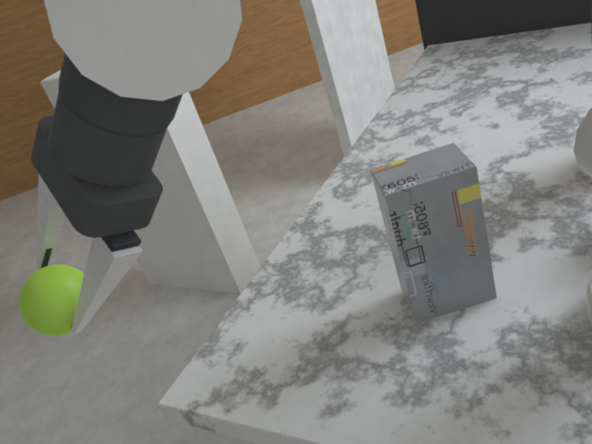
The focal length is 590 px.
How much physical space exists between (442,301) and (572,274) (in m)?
0.154

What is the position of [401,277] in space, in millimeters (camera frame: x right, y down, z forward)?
(124, 65, 691)

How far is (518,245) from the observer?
75.1 centimetres

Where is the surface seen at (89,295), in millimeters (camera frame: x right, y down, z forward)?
(-146, 52, 417)

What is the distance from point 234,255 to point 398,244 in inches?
49.77

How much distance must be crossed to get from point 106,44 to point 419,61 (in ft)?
4.050

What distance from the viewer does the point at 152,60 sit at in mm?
288

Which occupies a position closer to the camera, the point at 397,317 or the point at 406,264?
the point at 406,264

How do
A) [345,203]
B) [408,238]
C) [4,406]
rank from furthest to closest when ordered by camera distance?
1. [4,406]
2. [345,203]
3. [408,238]

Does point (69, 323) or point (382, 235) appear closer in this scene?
point (69, 323)

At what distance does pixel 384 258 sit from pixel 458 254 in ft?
0.574

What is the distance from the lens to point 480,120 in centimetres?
106.8

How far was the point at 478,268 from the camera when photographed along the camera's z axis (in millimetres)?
658

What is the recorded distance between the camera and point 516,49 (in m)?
1.295

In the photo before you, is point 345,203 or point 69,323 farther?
point 345,203

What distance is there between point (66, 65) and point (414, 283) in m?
0.449

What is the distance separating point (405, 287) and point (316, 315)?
0.419 ft

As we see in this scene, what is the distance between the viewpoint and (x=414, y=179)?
1.992ft

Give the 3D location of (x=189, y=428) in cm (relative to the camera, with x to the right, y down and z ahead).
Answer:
(-26.8, 51.9, 147.8)

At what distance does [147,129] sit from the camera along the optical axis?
1.119ft

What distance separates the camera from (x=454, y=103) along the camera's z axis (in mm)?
1161

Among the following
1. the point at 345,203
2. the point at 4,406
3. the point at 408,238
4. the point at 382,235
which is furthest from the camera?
the point at 4,406

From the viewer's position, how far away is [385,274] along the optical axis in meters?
0.781
